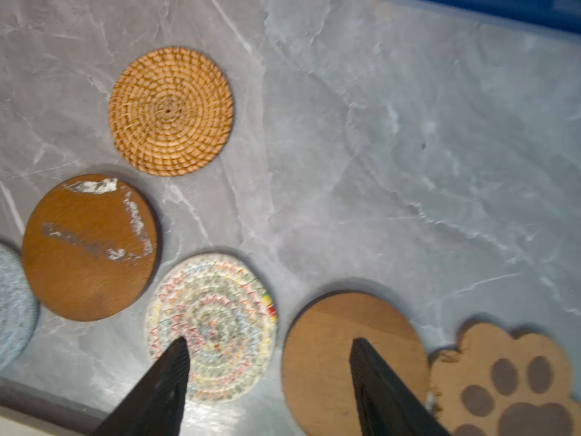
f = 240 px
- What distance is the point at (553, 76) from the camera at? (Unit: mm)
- about 222 mm
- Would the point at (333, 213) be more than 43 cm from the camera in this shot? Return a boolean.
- false
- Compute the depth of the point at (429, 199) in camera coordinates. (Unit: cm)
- about 21.1 cm
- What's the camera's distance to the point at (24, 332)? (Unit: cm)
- about 18.5 cm
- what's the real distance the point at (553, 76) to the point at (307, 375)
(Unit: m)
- about 0.309 m
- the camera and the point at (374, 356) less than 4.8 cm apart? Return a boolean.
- false
